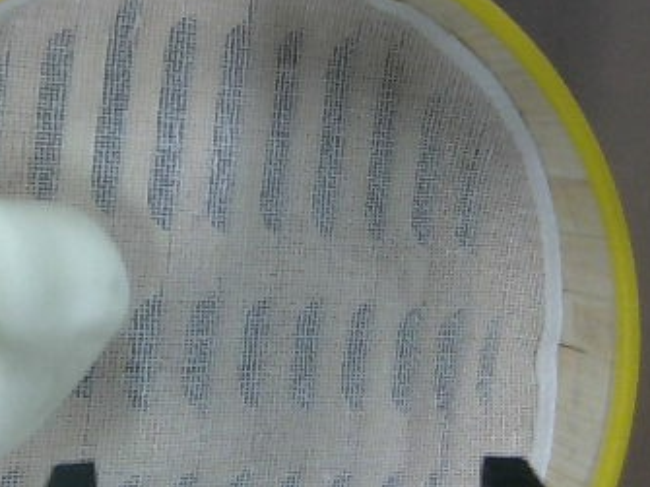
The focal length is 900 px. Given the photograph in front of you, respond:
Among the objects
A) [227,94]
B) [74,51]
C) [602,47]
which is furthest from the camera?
[602,47]

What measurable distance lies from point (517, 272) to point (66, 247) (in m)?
0.130

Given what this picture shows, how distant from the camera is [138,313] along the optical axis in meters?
0.242

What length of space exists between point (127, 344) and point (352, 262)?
0.069 metres

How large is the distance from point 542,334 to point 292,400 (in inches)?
2.99

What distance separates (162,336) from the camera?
9.70 inches

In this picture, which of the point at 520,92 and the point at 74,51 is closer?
the point at 74,51

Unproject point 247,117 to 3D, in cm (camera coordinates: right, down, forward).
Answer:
(-2.1, -3.5, 24.6)

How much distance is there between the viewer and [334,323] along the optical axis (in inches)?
10.45

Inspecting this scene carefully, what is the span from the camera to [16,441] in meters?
0.225

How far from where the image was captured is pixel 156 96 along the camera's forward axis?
0.234 metres

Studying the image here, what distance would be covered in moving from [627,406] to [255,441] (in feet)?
0.337

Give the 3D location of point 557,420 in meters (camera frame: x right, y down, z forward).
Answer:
(0.066, 0.051, 0.274)

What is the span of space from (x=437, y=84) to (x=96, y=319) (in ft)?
0.372

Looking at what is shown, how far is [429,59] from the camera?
25.1cm

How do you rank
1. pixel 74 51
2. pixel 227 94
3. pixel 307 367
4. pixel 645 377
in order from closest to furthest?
pixel 74 51, pixel 227 94, pixel 307 367, pixel 645 377

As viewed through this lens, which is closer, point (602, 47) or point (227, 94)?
point (227, 94)

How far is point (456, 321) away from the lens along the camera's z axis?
0.274 metres

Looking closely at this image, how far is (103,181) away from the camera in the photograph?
232 millimetres

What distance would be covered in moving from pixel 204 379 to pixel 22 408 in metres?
0.053

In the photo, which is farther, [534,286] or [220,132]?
[534,286]

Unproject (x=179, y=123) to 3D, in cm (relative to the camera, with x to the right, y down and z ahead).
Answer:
(-3.9, -3.2, 23.9)

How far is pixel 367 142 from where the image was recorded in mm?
259
